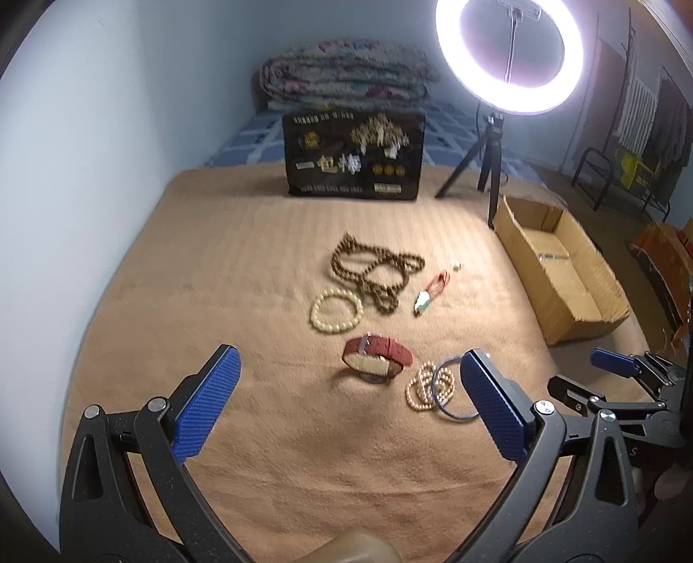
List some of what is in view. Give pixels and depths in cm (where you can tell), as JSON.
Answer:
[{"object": "red watch strap", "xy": [375, 357], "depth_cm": 22.6}, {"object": "cream bead bracelet", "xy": [335, 311]}, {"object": "black printed bag", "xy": [353, 156], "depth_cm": 42.8}, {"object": "long brown bead necklace", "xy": [372, 269]}, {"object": "tan blanket", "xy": [259, 269], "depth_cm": 34.8}, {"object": "tripod", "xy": [494, 134], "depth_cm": 36.4}]

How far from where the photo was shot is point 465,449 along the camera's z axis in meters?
0.199

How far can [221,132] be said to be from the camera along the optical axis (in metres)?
0.700

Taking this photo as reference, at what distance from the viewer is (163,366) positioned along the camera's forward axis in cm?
24.3

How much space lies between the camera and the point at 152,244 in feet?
1.228

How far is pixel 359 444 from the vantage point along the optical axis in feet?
0.687

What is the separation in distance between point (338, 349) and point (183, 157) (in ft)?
1.969

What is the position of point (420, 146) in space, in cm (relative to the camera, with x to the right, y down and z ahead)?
(12.6, -21.8, 41.0)

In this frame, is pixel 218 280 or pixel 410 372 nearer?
pixel 410 372

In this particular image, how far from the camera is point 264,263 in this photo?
0.355 metres

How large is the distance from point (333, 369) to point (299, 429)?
0.072 meters

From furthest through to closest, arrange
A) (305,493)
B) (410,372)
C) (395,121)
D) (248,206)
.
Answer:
1. (248,206)
2. (395,121)
3. (410,372)
4. (305,493)

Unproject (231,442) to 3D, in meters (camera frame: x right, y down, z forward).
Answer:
(-0.112, 0.162, 0.201)

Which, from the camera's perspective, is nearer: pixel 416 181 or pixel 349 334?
pixel 349 334

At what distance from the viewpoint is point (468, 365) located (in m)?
0.100

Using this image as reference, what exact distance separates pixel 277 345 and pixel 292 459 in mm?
124

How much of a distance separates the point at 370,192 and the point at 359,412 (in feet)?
1.179

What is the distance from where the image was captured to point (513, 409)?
0.065 metres
